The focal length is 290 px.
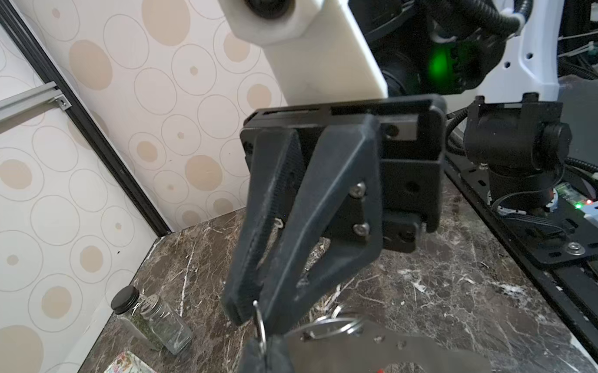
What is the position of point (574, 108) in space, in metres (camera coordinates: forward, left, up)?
(0.549, -0.454, 0.122)

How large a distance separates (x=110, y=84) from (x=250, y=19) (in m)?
0.719

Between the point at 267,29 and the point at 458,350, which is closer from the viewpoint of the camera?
the point at 267,29

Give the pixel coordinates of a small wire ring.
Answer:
(259, 323)

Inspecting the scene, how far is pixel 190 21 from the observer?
592mm

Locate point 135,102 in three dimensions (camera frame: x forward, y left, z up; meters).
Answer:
(0.673, 0.403, 0.193)

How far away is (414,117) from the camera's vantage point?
0.130m

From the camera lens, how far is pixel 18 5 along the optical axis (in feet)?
1.868

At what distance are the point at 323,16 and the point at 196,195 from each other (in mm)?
757

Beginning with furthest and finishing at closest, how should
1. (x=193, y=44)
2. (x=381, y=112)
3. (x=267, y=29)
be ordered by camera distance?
1. (x=193, y=44)
2. (x=381, y=112)
3. (x=267, y=29)

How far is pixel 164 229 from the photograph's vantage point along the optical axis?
839mm

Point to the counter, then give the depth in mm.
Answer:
[483,287], 362 mm

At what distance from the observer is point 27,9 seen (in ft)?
1.881

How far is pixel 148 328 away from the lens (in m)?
0.416

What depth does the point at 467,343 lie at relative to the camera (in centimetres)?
32.2

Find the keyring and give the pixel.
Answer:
[348,327]

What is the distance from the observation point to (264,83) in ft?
2.152

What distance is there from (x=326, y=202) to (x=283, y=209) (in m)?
0.032

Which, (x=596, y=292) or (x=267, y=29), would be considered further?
(x=596, y=292)

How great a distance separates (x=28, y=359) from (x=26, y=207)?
10.26 inches
